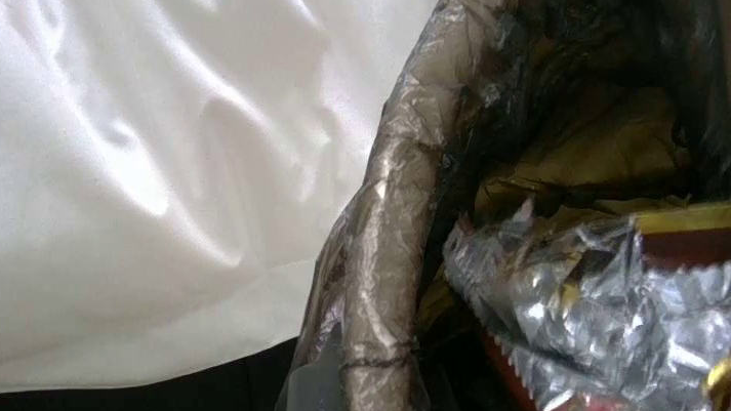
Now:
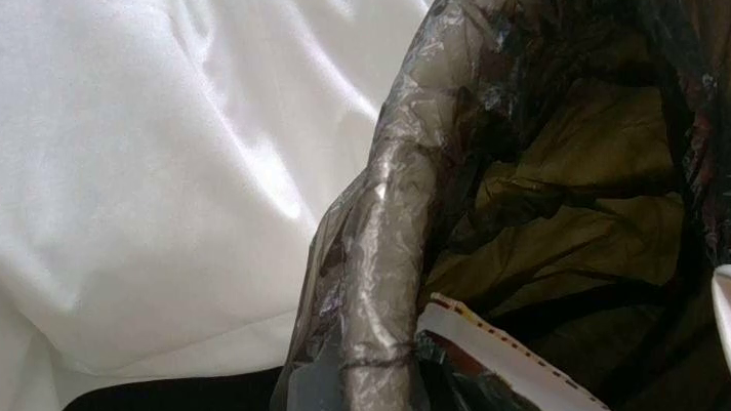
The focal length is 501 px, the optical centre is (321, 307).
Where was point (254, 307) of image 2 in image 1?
[122, 308]
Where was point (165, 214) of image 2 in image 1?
[5, 212]
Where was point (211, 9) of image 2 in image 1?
out of view
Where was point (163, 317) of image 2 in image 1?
[15, 320]
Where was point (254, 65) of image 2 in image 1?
[110, 55]
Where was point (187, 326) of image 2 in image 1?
[45, 329]
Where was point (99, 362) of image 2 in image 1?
out of view
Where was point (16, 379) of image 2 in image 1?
out of view
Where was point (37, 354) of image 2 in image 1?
out of view
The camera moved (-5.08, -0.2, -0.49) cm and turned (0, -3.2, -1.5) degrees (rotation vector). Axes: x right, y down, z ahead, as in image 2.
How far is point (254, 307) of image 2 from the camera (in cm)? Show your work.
Same point in image 1: (122, 308)
Lens distortion: small
With the camera's turn undone = (122, 308) rotated by (0, 3.2, 1.5) degrees = (154, 303)
Shift in x = 154 - 254 = -100 px
Pixels from centre = 154 - 321 = -167 px
Depth = (focal length · move right - pixels from centre · move ahead) / shift = (501 · (-5.08) - (-167) · (-0.49)) / (-100) = (-2545.08 - 81.83) / (-100) = -2626.91 / (-100) = 26.3 cm
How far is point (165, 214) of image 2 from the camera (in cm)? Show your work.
Same point in image 1: (5, 212)
Lens distortion: small, but non-square pixels can throw off triangulation
Depth by eye ≈ 21.7 cm
